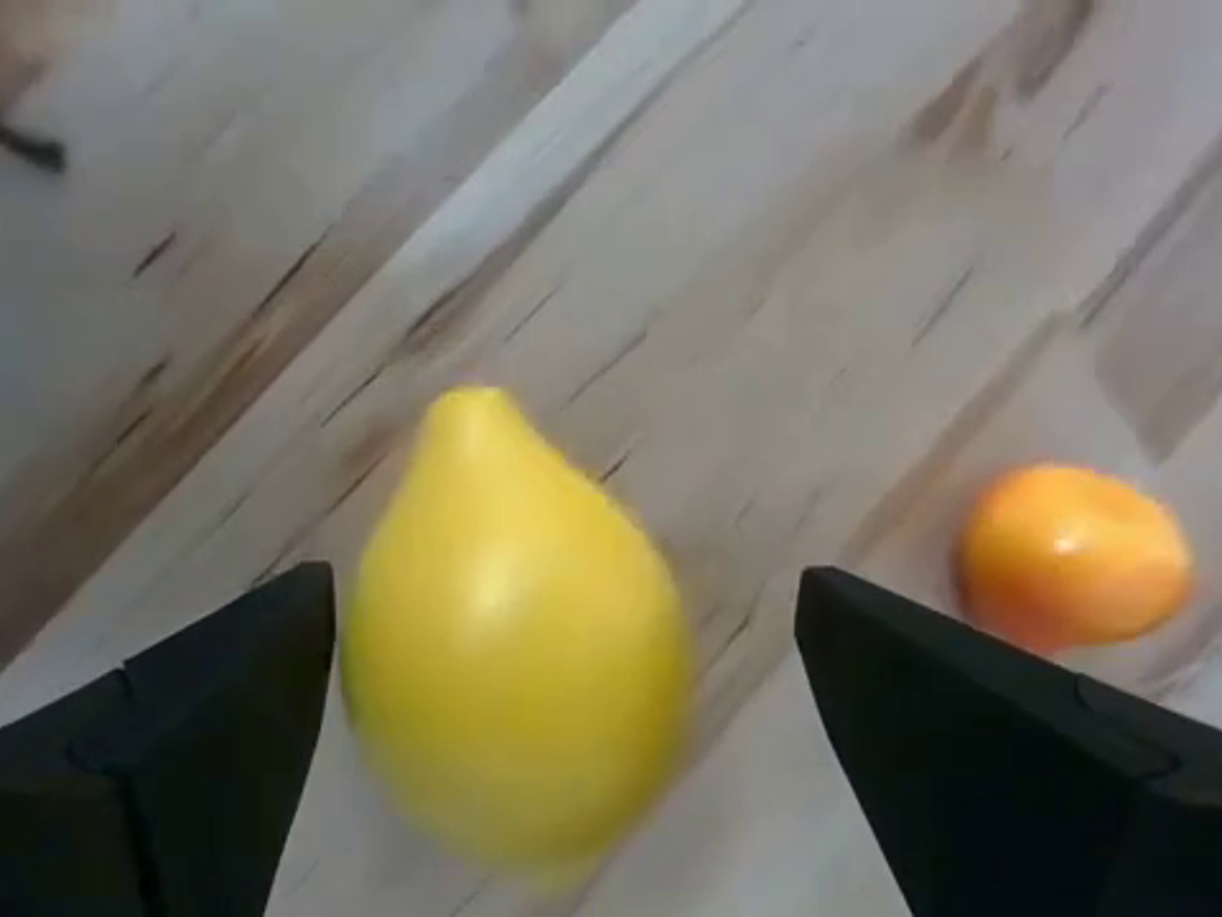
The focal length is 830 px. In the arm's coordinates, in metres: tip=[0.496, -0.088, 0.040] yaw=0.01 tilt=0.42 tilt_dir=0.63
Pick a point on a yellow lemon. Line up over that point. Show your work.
Yellow lemon: at (515, 625)
Spot straight below the gripper: (564, 609)
Gap right in the image ≈ -0.013 m
Gap up in the image ≈ 0.004 m
Image right, in the arm's axes = (cos(yaw), sin(yaw)) = (cos(0.01), sin(0.01)) = (1.000, 0.010)
Image up, in the arm's axes = (-sin(yaw), cos(yaw)) = (-0.010, 1.000)
Move = gap right × image right + gap up × image up = -0.013 × (1.000, 0.010) + 0.004 × (-0.010, 1.000) = (-0.013, 0.004) m
Target = tip + move = (0.496, -0.088) + (-0.013, 0.004) = (0.483, -0.084) m
Distance to move = √((-0.013)² + 0.004²) = 0.014 m
Lined up before moving (within 0.02 m)? 0.014 < 0.02, so yes
